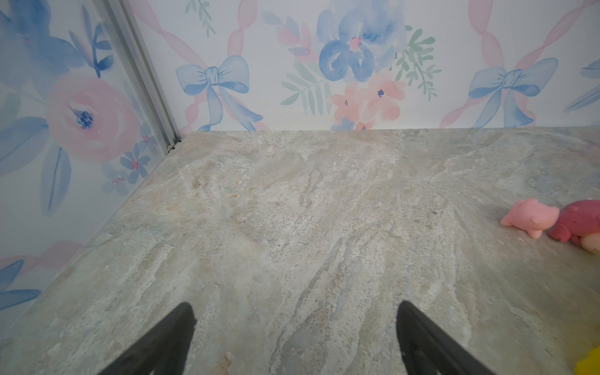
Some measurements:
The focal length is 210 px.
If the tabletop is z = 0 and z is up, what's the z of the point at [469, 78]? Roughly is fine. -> Approximately 8cm.
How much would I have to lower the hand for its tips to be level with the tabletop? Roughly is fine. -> Approximately 10cm.
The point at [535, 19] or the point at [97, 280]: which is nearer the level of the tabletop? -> The point at [97, 280].
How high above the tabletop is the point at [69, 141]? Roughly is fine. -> Approximately 7cm.
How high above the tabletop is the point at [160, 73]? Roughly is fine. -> Approximately 11cm.
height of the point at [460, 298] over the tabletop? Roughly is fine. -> Approximately 0cm.
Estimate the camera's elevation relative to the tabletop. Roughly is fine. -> Approximately 20cm.
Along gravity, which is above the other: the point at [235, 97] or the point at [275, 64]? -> The point at [275, 64].
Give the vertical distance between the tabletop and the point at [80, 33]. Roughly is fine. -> Approximately 18cm.
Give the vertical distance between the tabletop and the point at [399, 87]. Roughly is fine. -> Approximately 7cm.
